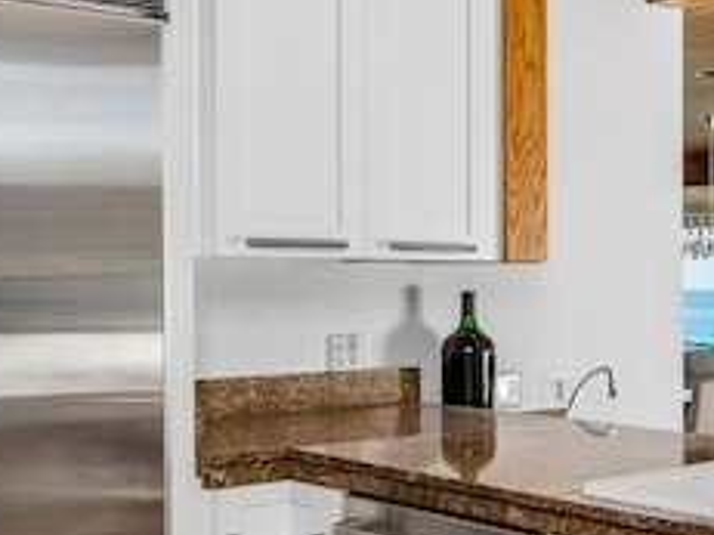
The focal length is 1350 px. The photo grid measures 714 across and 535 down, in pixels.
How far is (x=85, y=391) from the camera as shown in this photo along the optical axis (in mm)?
2502

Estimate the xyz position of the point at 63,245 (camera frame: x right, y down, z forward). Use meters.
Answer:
(-0.50, -0.04, 2.47)

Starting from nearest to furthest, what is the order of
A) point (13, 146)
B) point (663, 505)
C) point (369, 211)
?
point (663, 505)
point (13, 146)
point (369, 211)

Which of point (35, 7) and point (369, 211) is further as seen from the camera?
point (369, 211)

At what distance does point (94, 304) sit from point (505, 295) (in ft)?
4.49

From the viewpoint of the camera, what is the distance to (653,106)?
3925 mm

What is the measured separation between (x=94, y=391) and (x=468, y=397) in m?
1.13

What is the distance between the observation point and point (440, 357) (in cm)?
348

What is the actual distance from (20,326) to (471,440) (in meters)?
0.92

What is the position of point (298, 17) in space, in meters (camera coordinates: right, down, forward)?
(-0.12, -0.52, 2.85)

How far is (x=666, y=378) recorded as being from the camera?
3.93 metres

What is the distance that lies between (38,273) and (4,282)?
0.06 m

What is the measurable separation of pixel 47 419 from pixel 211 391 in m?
0.73

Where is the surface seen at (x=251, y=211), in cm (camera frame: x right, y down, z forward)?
(-20, -11, 278)

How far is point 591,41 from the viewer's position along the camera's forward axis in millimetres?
3789

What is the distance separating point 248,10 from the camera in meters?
2.78

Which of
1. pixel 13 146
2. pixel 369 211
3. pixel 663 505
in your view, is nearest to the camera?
pixel 663 505

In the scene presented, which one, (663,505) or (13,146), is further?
(13,146)

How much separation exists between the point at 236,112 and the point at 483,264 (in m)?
0.87

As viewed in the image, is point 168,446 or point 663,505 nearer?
point 663,505

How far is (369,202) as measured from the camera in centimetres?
294

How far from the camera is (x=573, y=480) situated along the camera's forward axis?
2.29 m

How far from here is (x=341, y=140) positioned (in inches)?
114
